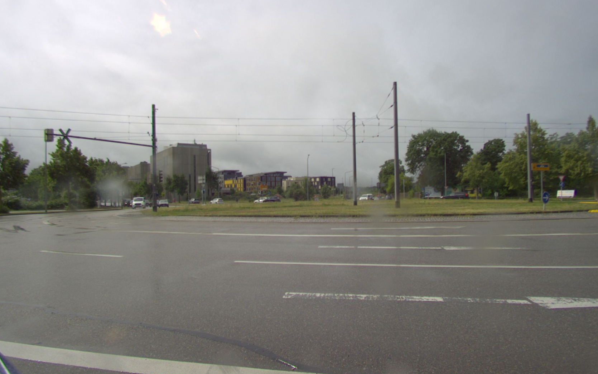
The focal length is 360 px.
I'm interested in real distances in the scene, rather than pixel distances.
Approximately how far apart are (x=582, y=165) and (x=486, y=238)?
5720 centimetres

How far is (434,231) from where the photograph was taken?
11.8m

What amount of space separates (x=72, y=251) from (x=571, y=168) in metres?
65.4

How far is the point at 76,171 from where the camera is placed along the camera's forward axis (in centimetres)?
5278

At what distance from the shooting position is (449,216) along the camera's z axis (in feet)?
53.8

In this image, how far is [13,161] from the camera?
41.9 metres

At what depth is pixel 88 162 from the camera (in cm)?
5427

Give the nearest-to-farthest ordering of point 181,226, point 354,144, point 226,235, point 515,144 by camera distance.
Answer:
point 226,235, point 181,226, point 354,144, point 515,144

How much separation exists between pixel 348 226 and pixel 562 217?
9.57 metres

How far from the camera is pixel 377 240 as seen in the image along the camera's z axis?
9887mm

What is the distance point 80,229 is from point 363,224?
1312cm

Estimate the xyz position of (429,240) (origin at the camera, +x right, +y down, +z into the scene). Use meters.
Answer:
(3.64, 1.46, 10.10)

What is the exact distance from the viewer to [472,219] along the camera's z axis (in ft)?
50.1

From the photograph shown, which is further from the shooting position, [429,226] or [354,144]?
[354,144]

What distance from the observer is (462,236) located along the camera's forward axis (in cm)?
1064

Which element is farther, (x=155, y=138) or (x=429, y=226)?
(x=155, y=138)

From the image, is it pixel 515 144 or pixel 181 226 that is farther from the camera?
pixel 515 144

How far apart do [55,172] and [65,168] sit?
4.62 feet

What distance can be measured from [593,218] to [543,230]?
22.1 feet

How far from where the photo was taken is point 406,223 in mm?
14688

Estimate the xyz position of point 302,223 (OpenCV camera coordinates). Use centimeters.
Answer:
(15, 155, 1582)

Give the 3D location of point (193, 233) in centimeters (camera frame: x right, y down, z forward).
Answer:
(-387, 166, 1293)

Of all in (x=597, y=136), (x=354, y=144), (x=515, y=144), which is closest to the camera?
(x=354, y=144)
